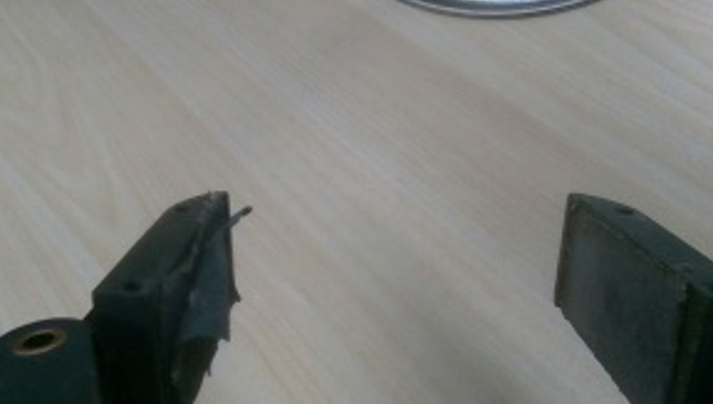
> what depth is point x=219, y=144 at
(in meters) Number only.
0.200
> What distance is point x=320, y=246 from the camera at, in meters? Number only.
0.173
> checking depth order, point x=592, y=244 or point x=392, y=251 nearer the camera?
point x=592, y=244
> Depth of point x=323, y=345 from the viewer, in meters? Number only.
0.157
